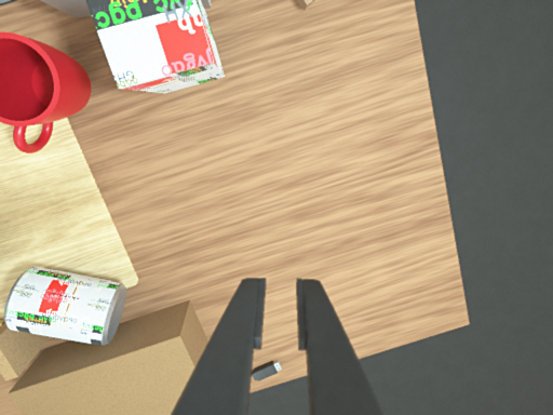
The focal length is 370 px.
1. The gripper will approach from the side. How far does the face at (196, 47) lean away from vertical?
roughly 90 degrees
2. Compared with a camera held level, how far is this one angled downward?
roughly 73 degrees
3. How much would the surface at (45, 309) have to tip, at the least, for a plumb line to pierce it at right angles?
roughly 20 degrees
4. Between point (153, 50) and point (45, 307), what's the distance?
roughly 312 mm
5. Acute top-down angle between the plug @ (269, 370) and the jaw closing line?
roughly 24 degrees
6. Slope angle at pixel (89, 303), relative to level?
roughly 44 degrees
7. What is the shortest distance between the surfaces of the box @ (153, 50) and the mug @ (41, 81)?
roughly 67 mm
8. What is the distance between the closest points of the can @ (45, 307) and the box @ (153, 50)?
roughly 231 mm
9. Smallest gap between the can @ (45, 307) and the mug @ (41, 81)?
roughly 139 mm
